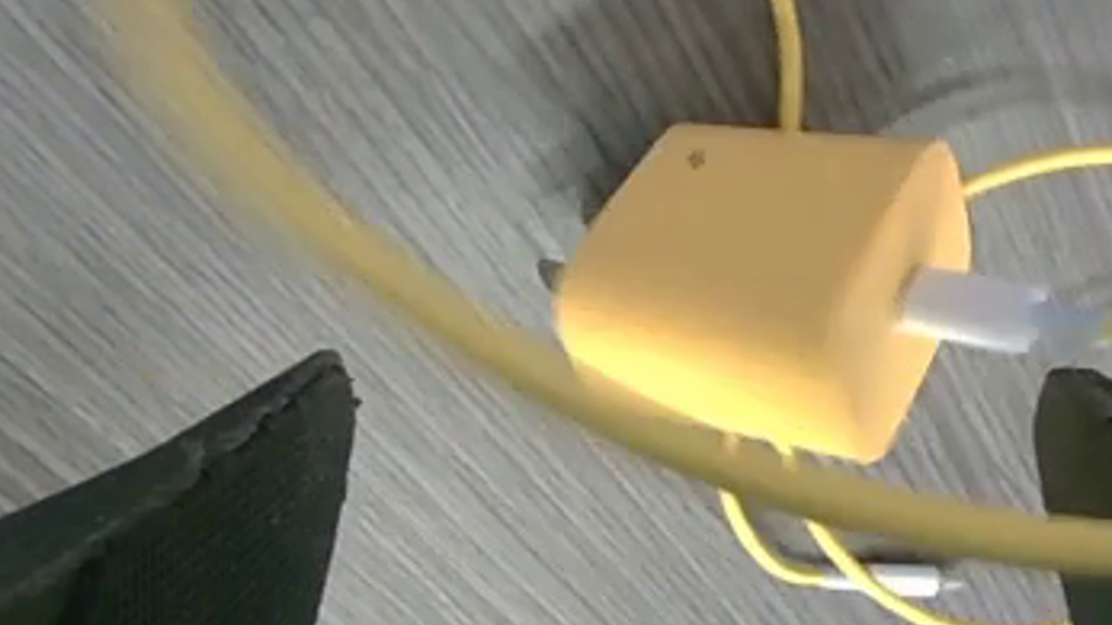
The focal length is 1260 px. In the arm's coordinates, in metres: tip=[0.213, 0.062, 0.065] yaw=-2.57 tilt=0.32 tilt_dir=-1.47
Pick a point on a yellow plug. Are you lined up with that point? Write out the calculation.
Yellow plug: at (735, 286)
Where the gripper would land: (699, 359)
Offset right in the image: about 0.004 m
Offset up in the image: about 0.007 m
Image right, in the arm's axes = (cos(yaw), sin(yaw)) = (cos(-2.57), sin(-2.57)) = (-0.841, -0.541)
Image up, in the arm's axes = (-sin(yaw), cos(yaw)) = (0.541, -0.841)
Move = offset right * image right + offset up * image up = 0.004 * (-0.841, -0.541) + 0.007 * (0.541, -0.841) = (0.000, -0.008) m
Target = tip + move = (0.213, 0.062) + (0.000, -0.008) = (0.213, 0.054) m
Distance to move = sqrt(0.000^2 + (-0.008)^2) = 0.008 m
Lined up (within 0.02 m)? 0.008 < 0.02, so yes
